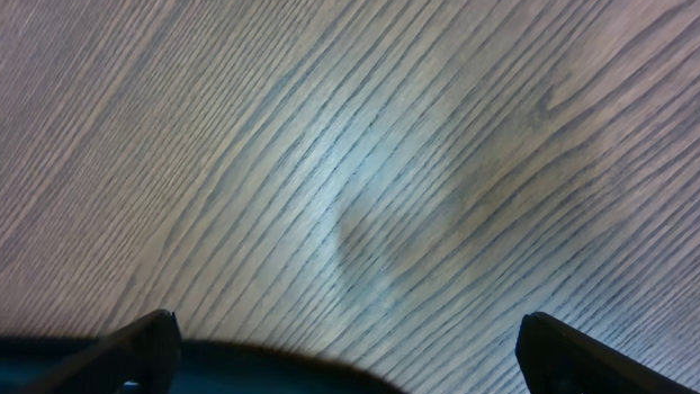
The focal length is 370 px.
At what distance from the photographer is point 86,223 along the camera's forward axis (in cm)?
24.9

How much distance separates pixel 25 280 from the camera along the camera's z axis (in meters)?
0.263

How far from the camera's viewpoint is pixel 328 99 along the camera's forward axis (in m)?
0.210

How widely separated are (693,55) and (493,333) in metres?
0.167

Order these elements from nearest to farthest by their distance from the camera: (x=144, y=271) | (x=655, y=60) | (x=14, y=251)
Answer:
(x=655, y=60), (x=144, y=271), (x=14, y=251)

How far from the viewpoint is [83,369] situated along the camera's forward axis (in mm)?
62

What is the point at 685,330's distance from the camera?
181 mm

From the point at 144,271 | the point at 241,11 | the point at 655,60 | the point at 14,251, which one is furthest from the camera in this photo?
the point at 14,251

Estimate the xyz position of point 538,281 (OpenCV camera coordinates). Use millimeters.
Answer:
(100, 45, 193)

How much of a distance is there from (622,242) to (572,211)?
0.094 ft

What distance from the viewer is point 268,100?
217 millimetres

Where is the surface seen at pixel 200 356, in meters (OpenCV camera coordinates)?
(-0.098, 0.104, 0.237)

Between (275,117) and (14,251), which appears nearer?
(275,117)

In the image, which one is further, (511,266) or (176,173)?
(176,173)

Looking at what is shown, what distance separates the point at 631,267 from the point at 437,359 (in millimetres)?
111

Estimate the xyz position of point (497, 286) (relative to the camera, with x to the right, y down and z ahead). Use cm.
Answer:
(8.0, 4.8, 19.7)

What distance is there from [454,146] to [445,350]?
0.374ft

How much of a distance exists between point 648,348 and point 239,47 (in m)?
0.277

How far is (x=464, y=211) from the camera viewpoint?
198 mm

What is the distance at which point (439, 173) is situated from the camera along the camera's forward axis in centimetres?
20.0

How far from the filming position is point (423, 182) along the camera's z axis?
0.662 feet

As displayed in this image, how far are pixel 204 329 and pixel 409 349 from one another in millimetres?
131

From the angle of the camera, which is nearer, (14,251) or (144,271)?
(144,271)
